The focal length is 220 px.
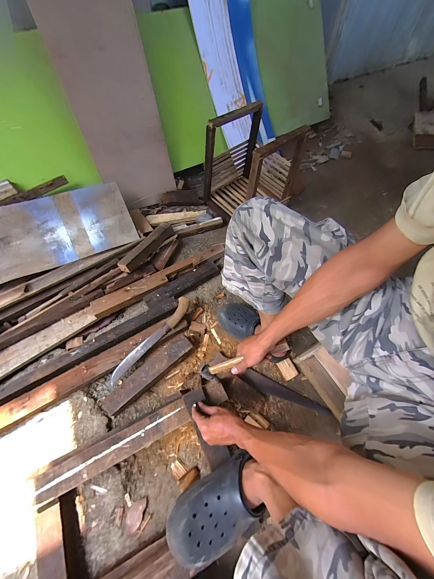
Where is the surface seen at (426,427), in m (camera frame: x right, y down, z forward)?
(0.291, 0.192, 0.300)

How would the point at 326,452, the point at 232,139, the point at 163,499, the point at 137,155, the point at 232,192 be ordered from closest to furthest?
the point at 326,452 < the point at 163,499 < the point at 137,155 < the point at 232,192 < the point at 232,139

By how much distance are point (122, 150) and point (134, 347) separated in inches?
34.38

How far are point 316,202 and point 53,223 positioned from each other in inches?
49.11

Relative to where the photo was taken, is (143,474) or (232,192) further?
(232,192)

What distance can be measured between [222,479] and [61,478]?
397 millimetres

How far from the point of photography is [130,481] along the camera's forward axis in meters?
0.613

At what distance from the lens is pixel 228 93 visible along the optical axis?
3.774 feet

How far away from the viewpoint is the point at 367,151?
4.605ft

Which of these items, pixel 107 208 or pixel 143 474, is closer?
pixel 143 474

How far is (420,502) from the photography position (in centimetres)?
18.4

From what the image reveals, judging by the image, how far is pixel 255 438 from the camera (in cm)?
39.3

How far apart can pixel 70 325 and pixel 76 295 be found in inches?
4.49

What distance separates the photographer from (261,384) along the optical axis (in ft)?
2.384

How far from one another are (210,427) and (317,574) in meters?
0.279

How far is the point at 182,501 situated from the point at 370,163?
1.842 meters

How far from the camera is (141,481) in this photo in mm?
616

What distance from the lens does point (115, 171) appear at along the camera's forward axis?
1.014 m

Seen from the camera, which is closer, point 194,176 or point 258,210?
point 258,210

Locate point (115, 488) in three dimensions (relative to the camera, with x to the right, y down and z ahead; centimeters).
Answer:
(-28.4, 55.3, 59.9)

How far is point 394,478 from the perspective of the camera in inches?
8.39

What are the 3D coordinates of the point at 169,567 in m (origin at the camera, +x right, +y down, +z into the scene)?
(-0.102, 0.597, 0.463)

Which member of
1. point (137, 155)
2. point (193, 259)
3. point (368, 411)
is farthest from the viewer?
point (137, 155)
